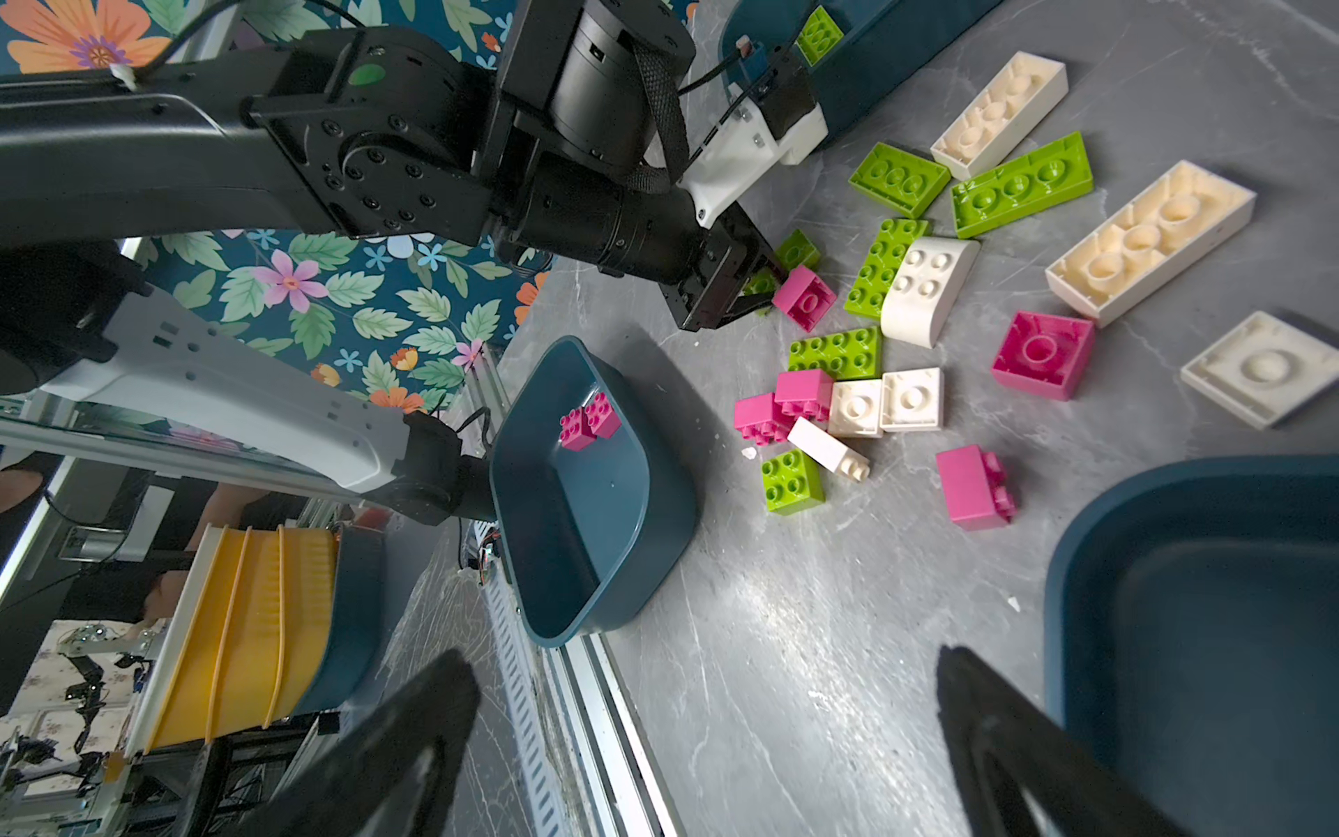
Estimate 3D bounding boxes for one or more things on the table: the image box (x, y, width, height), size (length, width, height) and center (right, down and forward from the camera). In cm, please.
1. white toy brick: [1046, 161, 210, 165], [7.0, 3.6, 2.4], [21.6, -7.0, 20.0] cm
2. white toy brick: [788, 417, 82, 66], [4.2, 1.6, 3.1], [9.9, 2.0, 27.9] cm
3. white toy brick: [931, 52, 137, 129], [7.0, 3.8, 2.4], [19.5, -16.2, 26.2] cm
4. white toy brick: [881, 237, 100, 111], [6.0, 3.2, 2.2], [15.2, -7.1, 26.8] cm

